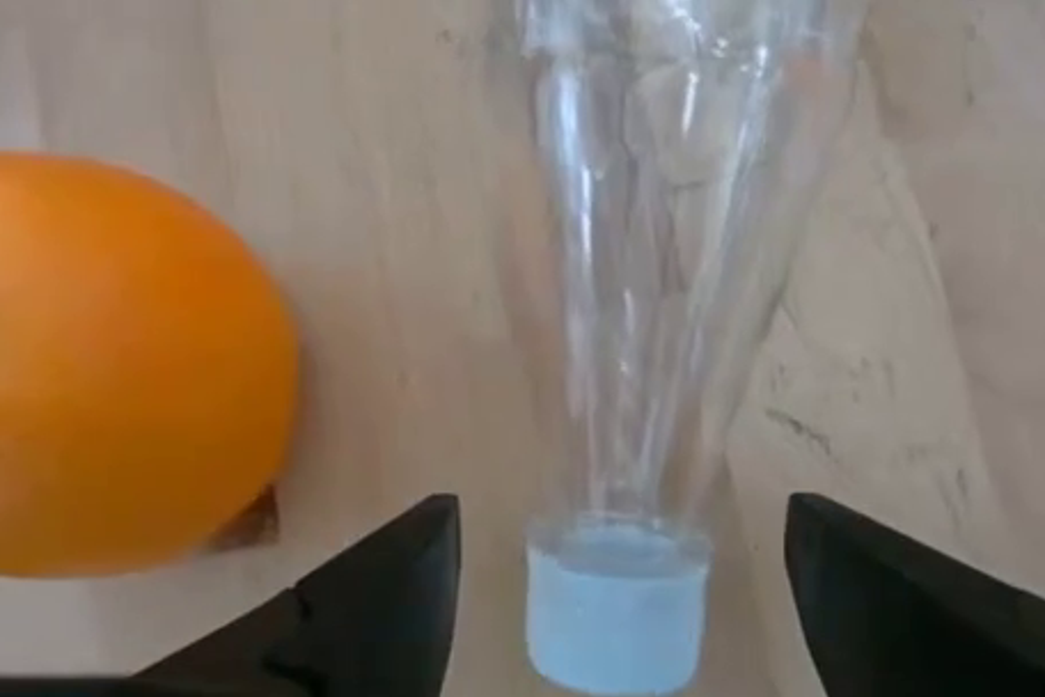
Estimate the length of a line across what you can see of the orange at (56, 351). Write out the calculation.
True size ~ 6.6 cm
Edges: (56, 157), (56, 576)
Apparent size = 576 - 157 = 419 px
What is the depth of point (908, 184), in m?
0.144
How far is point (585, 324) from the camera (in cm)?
15.3
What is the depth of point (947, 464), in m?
0.139
